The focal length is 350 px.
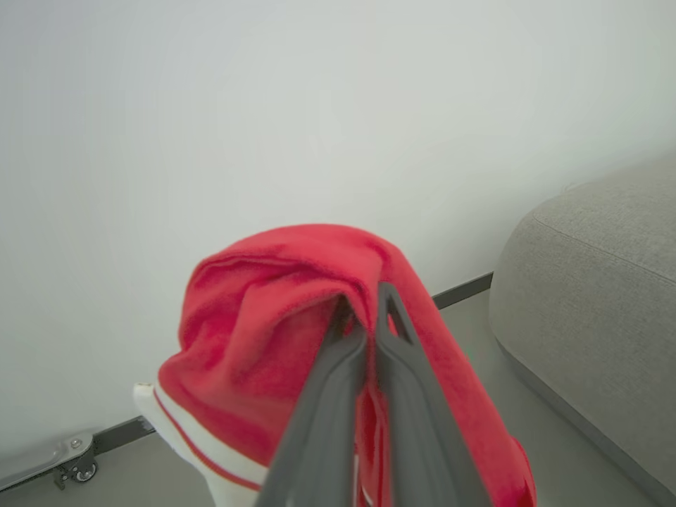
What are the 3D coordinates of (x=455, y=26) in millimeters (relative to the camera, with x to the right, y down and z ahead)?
(208, -403, 594)

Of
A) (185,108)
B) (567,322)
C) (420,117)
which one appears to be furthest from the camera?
(420,117)

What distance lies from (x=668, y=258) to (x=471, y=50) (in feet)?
1.62

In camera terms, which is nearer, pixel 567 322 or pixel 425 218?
pixel 567 322

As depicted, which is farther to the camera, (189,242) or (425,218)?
(425,218)

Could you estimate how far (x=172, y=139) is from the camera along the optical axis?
0.54 m

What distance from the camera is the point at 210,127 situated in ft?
1.80

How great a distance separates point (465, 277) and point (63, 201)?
2.675 ft

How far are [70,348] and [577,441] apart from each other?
0.88 meters

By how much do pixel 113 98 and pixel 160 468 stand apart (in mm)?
630

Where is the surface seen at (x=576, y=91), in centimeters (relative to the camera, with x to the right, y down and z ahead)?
(54.9, -37.8, 73.7)

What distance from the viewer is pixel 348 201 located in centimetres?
67.0

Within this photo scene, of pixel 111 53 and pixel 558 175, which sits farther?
pixel 558 175

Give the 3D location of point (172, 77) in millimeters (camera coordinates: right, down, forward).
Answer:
(-230, -246, 507)

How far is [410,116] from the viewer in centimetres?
63.9

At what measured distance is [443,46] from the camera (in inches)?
23.71

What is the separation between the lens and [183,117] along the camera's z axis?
0.53 m

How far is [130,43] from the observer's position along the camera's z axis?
0.48 metres

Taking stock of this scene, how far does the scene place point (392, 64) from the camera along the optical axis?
59.0 centimetres

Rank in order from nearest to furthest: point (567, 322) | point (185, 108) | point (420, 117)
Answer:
point (567, 322) < point (185, 108) < point (420, 117)

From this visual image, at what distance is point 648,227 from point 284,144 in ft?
1.75

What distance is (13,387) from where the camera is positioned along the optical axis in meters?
0.60

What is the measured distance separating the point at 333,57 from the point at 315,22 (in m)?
0.05
